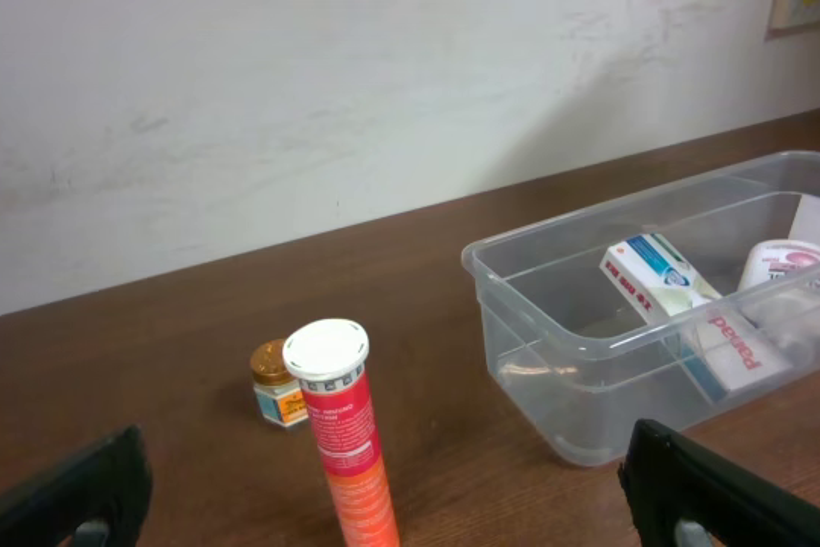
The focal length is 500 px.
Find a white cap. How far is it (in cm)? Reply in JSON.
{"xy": [324, 350], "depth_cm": 18.3}
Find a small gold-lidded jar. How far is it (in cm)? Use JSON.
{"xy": [277, 386], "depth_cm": 33.0}
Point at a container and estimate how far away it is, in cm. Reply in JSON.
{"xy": [588, 369], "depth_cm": 24.4}
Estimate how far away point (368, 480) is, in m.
0.201
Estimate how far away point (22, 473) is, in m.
0.346
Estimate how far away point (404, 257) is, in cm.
54.8
